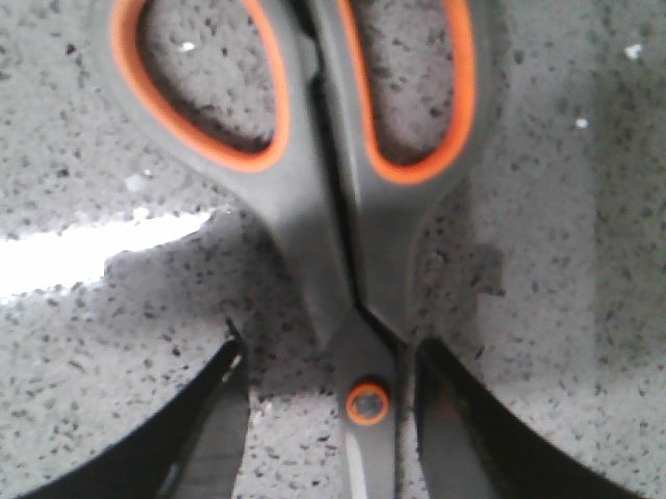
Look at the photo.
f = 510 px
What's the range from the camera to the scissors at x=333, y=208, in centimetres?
11.4 cm.

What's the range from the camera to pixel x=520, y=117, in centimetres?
12.0 cm.

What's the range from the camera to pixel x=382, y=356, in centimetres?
12.3 cm.

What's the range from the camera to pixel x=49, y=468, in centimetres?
13.4 cm.

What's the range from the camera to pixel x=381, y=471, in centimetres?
13.3 cm.

